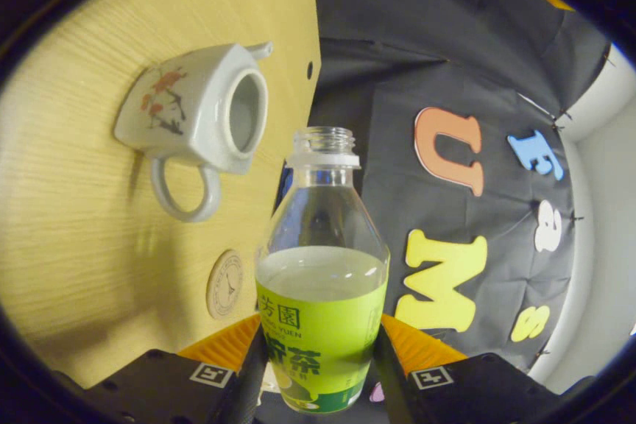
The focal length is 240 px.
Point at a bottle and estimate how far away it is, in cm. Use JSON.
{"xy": [324, 251], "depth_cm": 9.7}
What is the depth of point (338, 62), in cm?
73.6
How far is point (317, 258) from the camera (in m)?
0.095
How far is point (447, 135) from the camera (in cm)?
72.7
